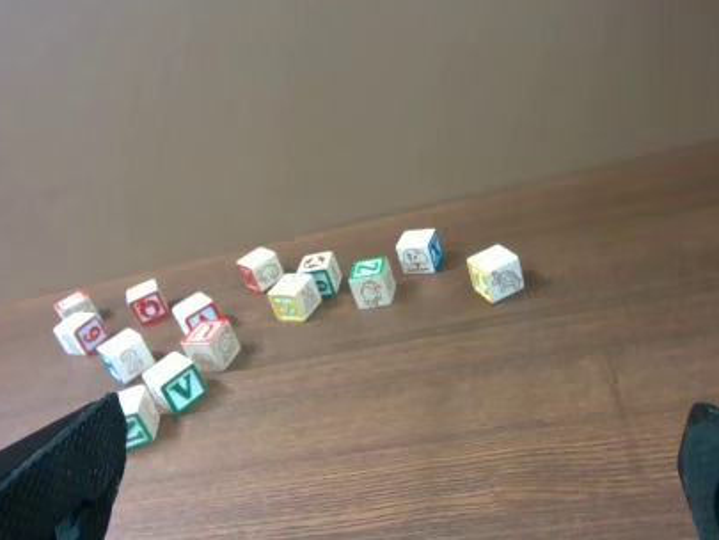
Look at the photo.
how far away is the small pale wooden cube at column 126, row 354 from the camera in this shot
A) 814 millimetres
B) 474 millimetres
B) 474 millimetres
In this wrist-cam shot, is the small pale wooden cube at column 126, row 354 on the left or the right side of the fingers?
A) left
B) right
A) left
